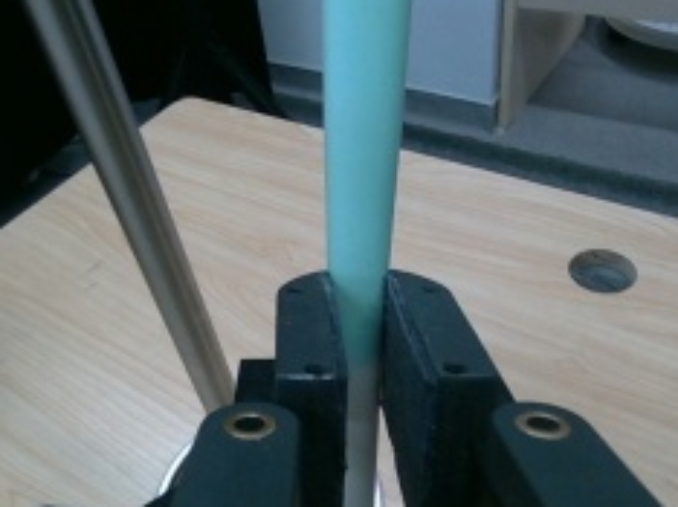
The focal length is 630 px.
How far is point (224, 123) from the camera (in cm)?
74.8
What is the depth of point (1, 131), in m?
1.639
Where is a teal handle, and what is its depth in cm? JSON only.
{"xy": [363, 154], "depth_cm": 8.5}
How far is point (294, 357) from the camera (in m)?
0.079
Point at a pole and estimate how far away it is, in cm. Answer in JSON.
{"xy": [111, 154], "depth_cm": 20.5}
